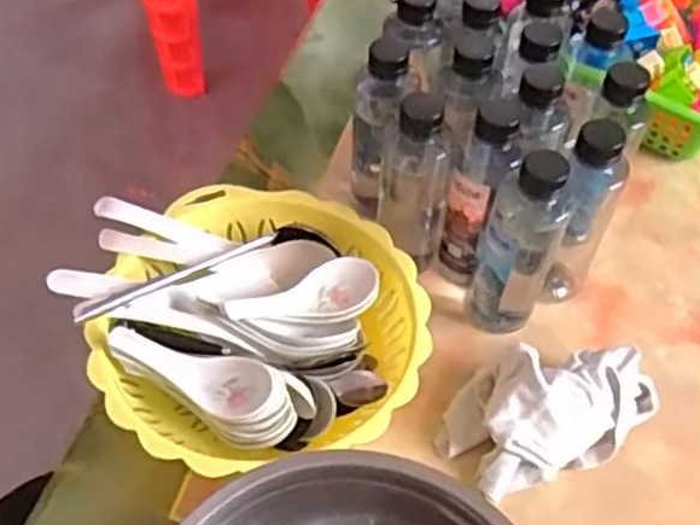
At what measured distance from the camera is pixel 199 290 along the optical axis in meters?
0.624

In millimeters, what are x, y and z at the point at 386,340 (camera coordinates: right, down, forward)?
(28, 61, 625)

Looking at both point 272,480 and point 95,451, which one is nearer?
point 272,480

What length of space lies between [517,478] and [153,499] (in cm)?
26.2

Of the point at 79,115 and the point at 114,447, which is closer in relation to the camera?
the point at 114,447

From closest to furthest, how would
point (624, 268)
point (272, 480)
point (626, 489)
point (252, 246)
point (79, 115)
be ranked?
point (272, 480), point (626, 489), point (252, 246), point (624, 268), point (79, 115)

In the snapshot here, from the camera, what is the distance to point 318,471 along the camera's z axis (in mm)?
523

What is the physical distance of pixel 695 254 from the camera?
73.0 centimetres

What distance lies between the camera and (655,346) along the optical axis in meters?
0.663

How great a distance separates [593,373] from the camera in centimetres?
58.5

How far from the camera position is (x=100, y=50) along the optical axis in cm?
168.6

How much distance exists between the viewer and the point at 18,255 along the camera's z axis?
4.282ft

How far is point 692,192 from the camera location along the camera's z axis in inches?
30.49

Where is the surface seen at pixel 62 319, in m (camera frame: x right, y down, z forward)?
(-0.456, 0.090, 1.242)

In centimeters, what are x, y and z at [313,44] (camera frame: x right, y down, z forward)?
(-4.2, -24.7, 89.6)

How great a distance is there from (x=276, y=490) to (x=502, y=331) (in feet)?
0.795

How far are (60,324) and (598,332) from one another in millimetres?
871

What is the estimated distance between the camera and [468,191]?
61.3 cm

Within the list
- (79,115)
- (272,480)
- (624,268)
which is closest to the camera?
(272,480)

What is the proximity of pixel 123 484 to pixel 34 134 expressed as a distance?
1210mm

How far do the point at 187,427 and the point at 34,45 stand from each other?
1369mm

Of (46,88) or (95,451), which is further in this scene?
(46,88)

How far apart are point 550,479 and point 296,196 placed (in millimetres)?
299
